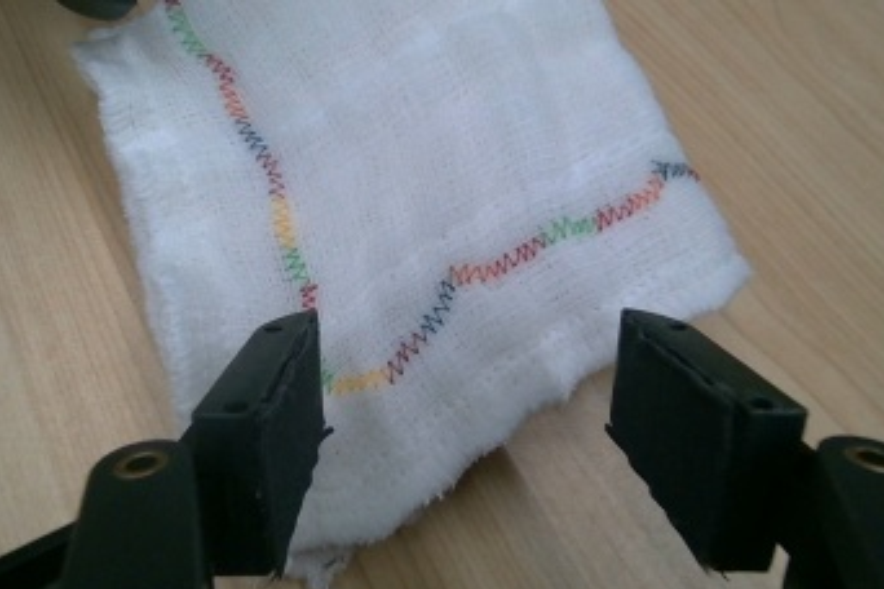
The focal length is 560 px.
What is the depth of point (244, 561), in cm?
6.9
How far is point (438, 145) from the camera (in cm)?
12.8
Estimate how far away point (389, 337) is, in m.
0.121
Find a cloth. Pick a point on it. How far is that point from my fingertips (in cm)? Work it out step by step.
Where the fingertips would meet: at (464, 342), depth ≈ 11.2 cm
Cloth: at (399, 161), depth ≈ 12.8 cm
Forward = object depth - fingertip depth = 12.8 - 11.2 = 1.6 cm
Right of the fingertips ≈ -1.4 cm
Down from the fingertips ≈ -4.0 cm
Distance = √(forward² + right² + down²) = √(1.6² + (-1.4)² + (-4.0)²) = 4.5 cm
